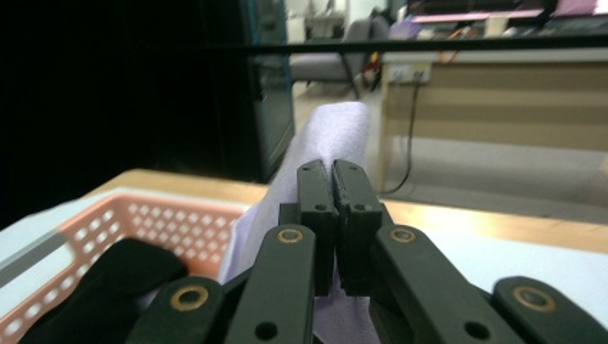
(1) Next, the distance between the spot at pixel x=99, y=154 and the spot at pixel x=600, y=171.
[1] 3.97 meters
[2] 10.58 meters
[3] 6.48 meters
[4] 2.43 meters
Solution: [4]
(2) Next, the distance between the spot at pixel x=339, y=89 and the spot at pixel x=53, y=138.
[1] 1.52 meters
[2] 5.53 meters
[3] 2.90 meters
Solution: [3]
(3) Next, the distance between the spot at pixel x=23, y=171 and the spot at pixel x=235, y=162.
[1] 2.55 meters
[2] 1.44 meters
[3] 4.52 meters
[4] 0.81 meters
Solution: [4]
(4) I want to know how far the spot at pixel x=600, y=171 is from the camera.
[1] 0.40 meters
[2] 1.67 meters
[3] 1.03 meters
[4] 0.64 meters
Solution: [2]
